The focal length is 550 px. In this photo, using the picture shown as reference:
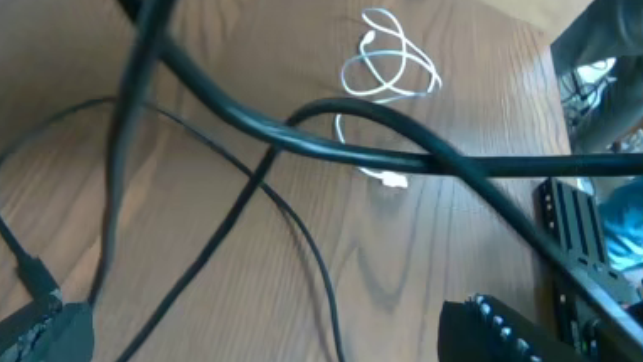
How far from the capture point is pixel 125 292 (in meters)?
0.375

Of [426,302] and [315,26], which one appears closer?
[426,302]

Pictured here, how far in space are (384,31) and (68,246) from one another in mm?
479

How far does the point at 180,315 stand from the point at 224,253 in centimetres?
6.1

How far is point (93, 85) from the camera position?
1.501 ft

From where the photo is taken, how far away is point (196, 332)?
38.3cm

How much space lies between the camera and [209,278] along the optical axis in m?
0.408

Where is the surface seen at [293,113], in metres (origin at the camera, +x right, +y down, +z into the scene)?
(-0.029, -0.067, 0.542)

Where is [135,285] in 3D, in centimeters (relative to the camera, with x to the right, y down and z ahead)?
(-13.1, 7.3, 38.1)

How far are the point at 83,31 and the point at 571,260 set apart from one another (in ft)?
1.699

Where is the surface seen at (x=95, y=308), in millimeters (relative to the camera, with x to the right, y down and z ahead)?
(-151, 85, 359)

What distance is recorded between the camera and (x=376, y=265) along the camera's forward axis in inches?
19.12

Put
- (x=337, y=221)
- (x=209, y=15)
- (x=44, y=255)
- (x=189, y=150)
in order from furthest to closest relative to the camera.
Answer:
(x=209, y=15), (x=337, y=221), (x=189, y=150), (x=44, y=255)

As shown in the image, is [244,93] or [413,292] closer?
[413,292]

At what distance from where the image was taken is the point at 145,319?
37.1cm

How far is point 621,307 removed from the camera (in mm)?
549

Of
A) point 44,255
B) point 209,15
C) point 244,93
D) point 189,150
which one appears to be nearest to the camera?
point 44,255

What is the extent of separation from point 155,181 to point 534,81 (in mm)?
576

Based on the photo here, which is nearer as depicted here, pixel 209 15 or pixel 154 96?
pixel 154 96

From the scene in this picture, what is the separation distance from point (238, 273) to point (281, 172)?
0.112 m

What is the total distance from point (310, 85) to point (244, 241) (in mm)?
211

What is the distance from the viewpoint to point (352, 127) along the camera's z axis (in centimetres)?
57.3

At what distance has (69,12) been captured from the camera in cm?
49.0
